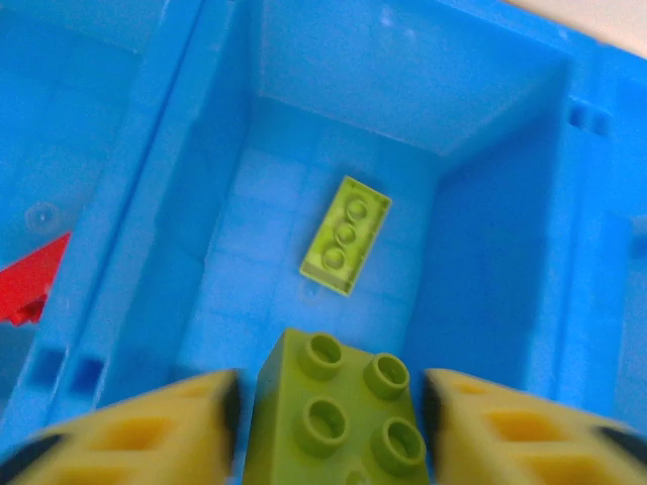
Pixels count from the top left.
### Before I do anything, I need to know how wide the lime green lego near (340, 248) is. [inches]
1.3

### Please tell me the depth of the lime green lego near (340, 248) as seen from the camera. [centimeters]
23.2

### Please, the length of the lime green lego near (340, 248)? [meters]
0.064

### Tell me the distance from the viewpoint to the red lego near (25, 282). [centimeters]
17.8

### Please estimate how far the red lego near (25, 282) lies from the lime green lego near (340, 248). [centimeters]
15.5

